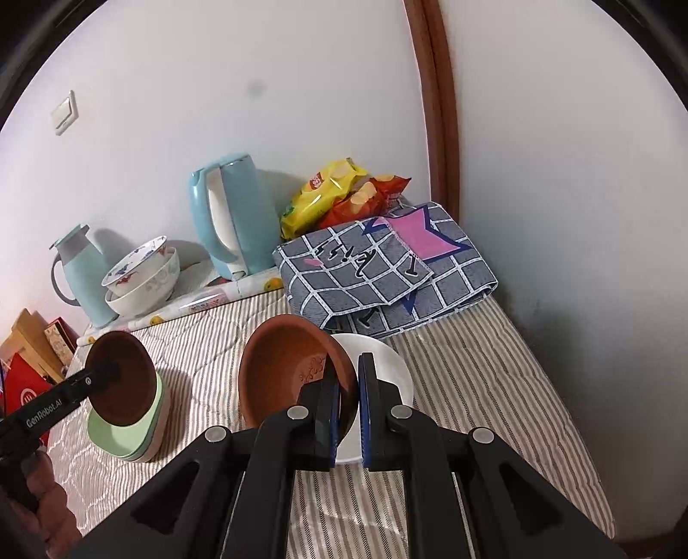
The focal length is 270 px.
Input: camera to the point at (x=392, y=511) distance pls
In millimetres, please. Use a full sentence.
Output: The point at (x=392, y=511) appears at a camera distance of 168 millimetres.
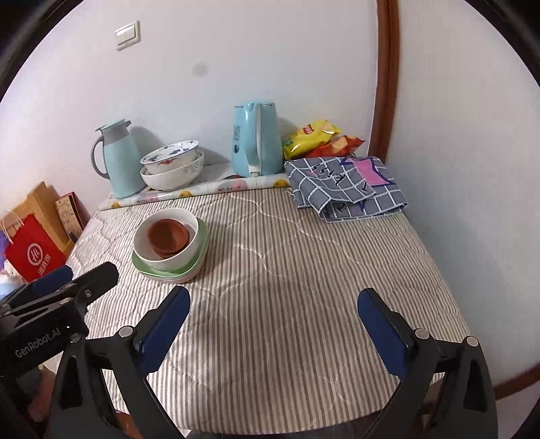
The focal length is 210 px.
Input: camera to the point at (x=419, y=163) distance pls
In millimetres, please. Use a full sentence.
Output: The point at (x=419, y=163) appears at a camera distance of 479 millimetres.
